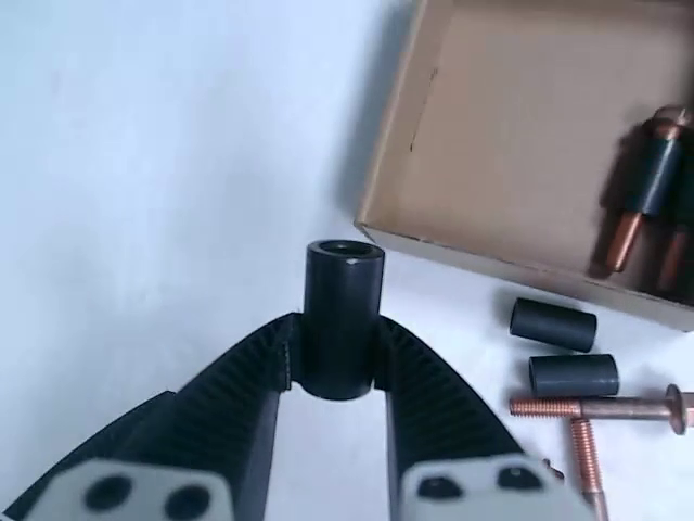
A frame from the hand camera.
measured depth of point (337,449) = 0.246 meters
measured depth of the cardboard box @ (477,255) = 0.194 meters
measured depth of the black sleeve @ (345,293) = 0.119 meters
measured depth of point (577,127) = 0.235 meters
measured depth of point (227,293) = 0.272 meters
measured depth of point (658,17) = 0.231 meters
